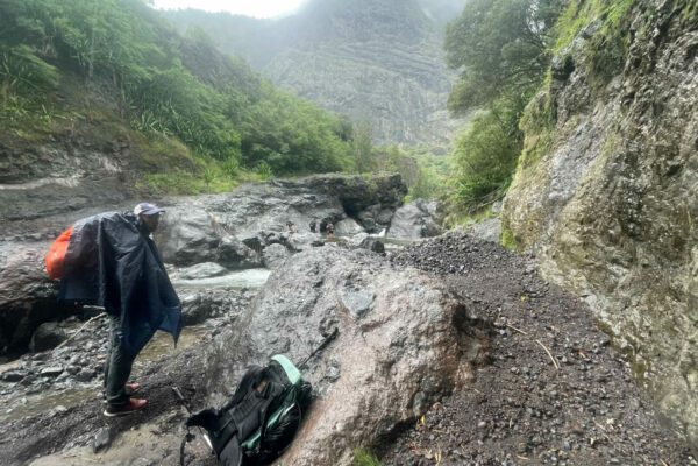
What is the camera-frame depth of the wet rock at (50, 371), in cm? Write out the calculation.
Edges: (39, 371), (63, 370)
Physical span parallel to the image plane ≈ 34.1 cm
Span in pixels = sqrt((63 - 39)^2 + (371 - 370)^2) = 24 px
Focal length ≈ 360 px
Depth = focal length * physical span / span in pixels = 360 * 34.1 / 24 = 511.5 cm
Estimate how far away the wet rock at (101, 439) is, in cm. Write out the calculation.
Edges: (105, 426), (98, 452)
Physical span parallel to the image plane ≈ 25.4 cm
Span in pixels = sqrt((105 - 98)^2 + (452 - 426)^2) = 27 px
Depth = focal length * physical span / span in pixels = 360 * 25.4 / 27 = 338.7 cm
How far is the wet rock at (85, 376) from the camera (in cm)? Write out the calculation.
Edges: (78, 381), (93, 369)
Physical span parallel to the image plane ≈ 26.6 cm
Span in pixels = sqrt((93 - 78)^2 + (381 - 369)^2) = 19 px
Depth = focal length * physical span / span in pixels = 360 * 26.6 / 19 = 504.0 cm
